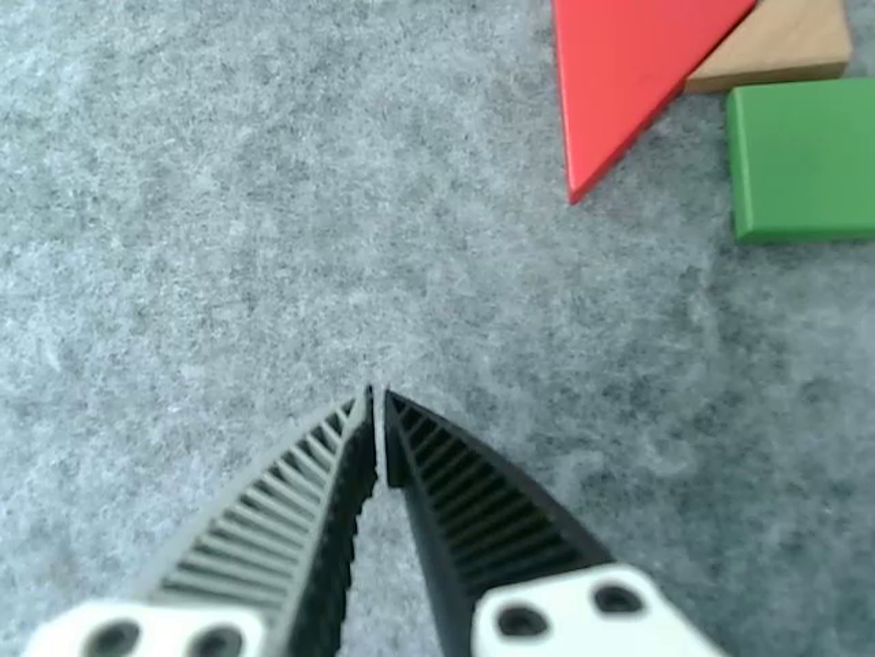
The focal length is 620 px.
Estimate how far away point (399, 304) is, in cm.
14.9
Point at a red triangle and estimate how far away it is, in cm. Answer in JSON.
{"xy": [626, 54], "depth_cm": 14.3}
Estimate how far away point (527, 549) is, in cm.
8.6
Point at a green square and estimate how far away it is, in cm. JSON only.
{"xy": [803, 136], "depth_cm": 13.0}
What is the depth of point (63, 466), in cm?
15.5
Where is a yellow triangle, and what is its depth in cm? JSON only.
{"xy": [790, 40], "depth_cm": 13.6}
